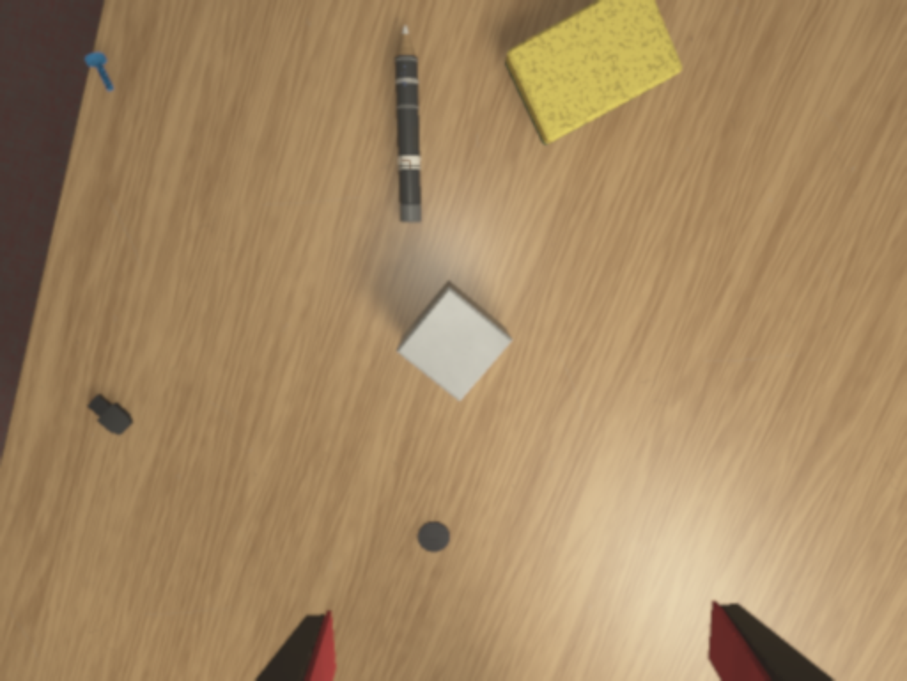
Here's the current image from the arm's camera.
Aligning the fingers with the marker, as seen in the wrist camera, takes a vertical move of 13 centimetres up.
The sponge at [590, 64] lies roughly 35 centimetres from the fingertips.
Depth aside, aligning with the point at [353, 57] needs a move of 8 centimetres to the left and 17 centimetres up.
